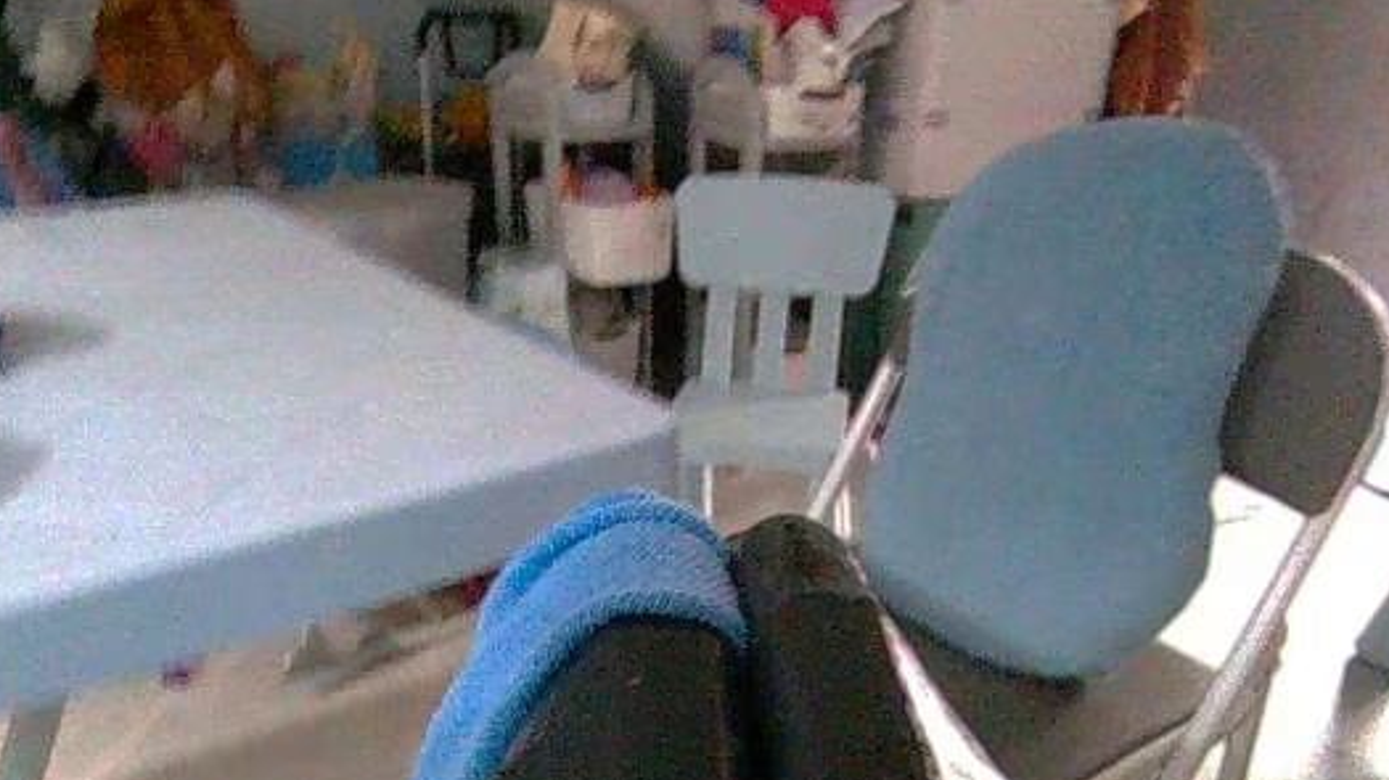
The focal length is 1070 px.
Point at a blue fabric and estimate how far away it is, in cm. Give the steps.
Position in the image: (1096, 278)
Edges: (1000, 663), (1136, 120)
Size in the image = √((1136 − 1000)² + (663 − 120)²) = 560 px
Real size ≈ 45.0 cm
Depth = focal length × real size / size in the image = 1070 × 45.0 / 560 = 86.0 cm
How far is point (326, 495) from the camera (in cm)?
41.1
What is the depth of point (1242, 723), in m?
0.863
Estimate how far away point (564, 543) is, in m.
0.091
